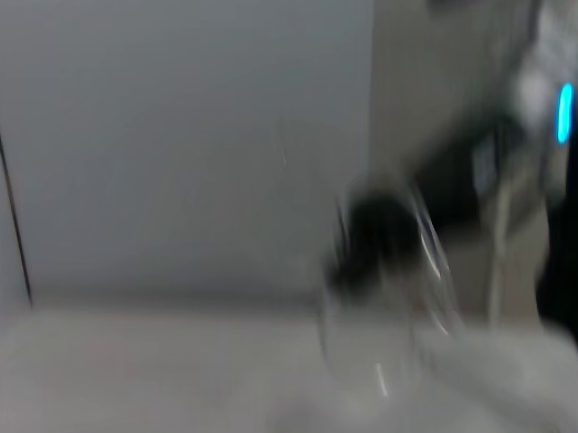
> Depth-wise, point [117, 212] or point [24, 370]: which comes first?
point [24, 370]
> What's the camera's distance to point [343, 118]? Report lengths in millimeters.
720
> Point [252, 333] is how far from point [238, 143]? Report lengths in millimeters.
207
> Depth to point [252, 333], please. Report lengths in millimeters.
656
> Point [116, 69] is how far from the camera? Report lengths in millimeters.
692
